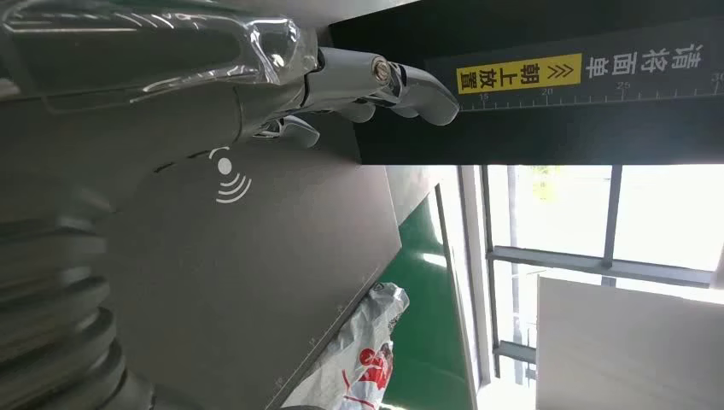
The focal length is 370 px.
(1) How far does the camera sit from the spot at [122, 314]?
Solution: The z-distance from the camera to the spot at [122, 314] is 19.5 centimetres.
